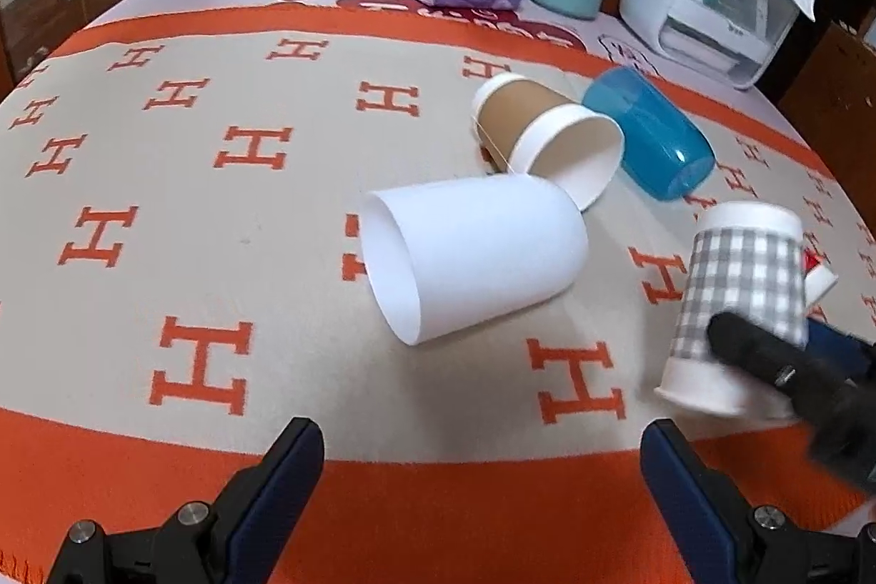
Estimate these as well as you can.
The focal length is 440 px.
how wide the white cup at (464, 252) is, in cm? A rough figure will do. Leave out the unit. 6
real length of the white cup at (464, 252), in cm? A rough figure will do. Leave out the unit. 10
